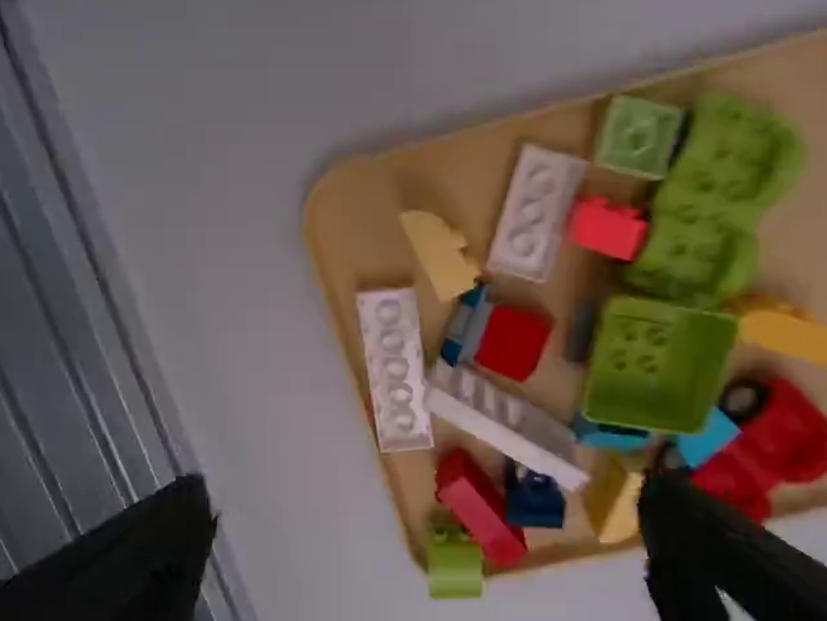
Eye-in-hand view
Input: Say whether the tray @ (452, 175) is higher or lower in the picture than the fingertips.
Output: In the picture, the tray @ (452, 175) appears higher than the fingertips.
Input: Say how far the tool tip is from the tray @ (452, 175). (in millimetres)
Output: About 210 mm straight-line.
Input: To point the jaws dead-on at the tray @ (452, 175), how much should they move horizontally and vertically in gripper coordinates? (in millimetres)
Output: The in-plane displacement from the gripper axis to the tray @ (452, 175) amounts to 15 mm to the right and 20 mm up.
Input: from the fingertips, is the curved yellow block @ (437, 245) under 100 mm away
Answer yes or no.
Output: No
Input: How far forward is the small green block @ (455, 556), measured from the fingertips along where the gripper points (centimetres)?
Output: 13.9 cm.
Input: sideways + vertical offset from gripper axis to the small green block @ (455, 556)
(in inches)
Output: Go 0.7 in to the right and 7.6 in down.
